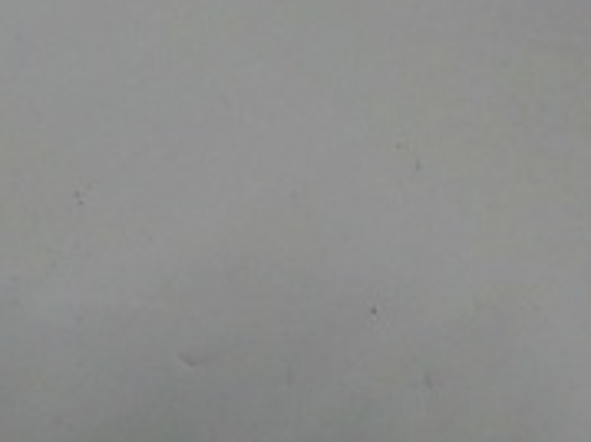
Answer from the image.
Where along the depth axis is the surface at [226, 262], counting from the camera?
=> 15.4 cm
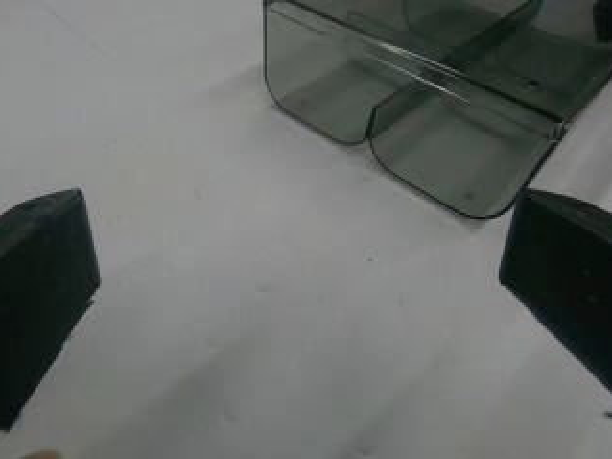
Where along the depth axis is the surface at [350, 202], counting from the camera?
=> 16.6 cm
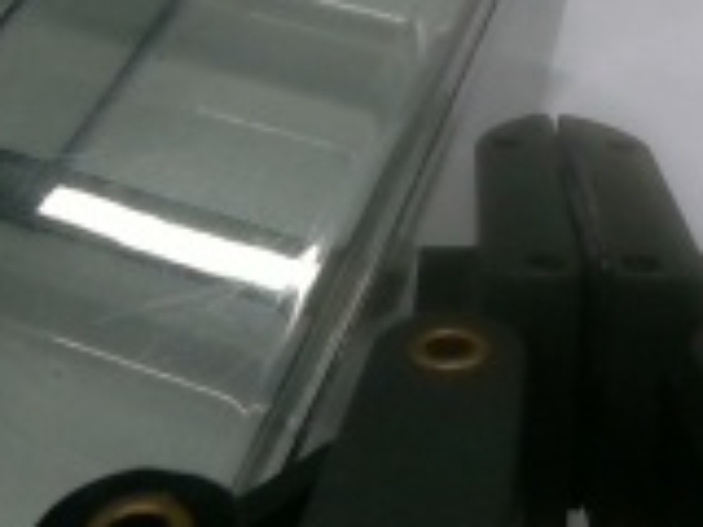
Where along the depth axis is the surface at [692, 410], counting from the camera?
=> 6.7 cm
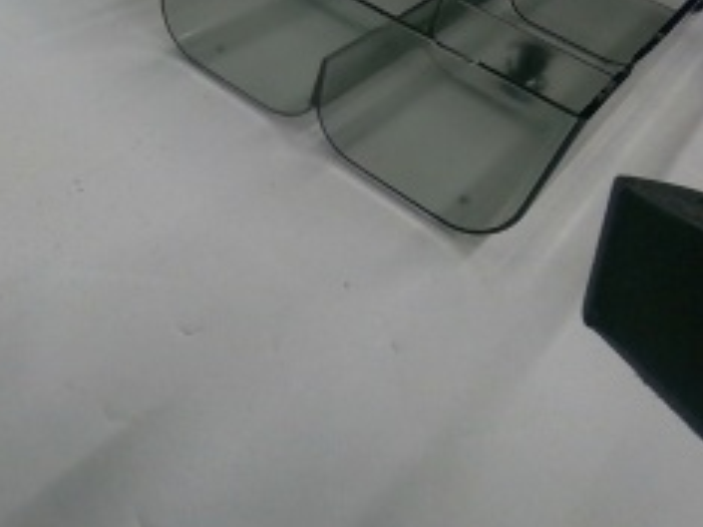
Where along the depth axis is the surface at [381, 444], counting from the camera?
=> 13.2 cm
